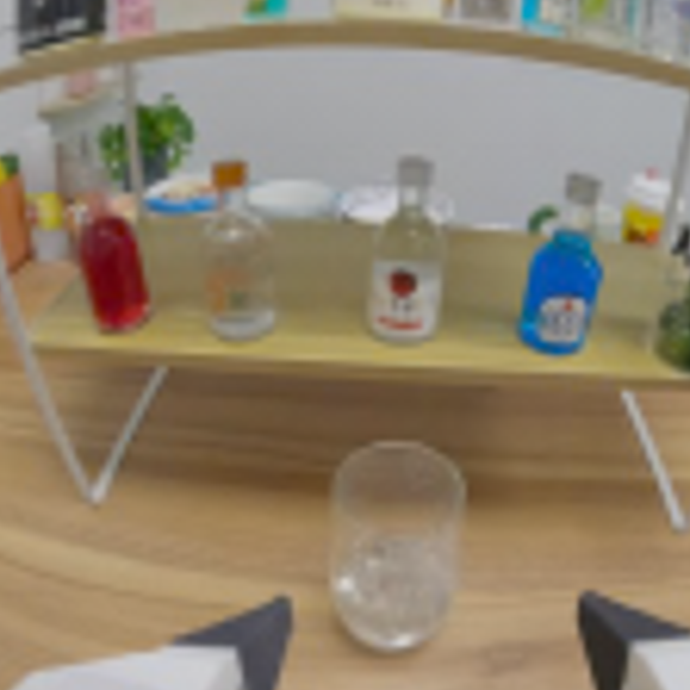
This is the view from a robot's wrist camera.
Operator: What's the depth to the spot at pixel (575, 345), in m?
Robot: Approx. 0.285 m
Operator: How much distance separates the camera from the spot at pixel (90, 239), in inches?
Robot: Approx. 11.0 in
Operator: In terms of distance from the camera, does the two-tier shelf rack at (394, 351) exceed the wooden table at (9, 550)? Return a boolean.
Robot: False
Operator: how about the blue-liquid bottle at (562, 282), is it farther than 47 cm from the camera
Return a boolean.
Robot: False
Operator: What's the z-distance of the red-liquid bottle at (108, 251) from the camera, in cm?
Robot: Approx. 28.3 cm
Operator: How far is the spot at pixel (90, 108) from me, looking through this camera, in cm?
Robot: Approx. 143.8 cm
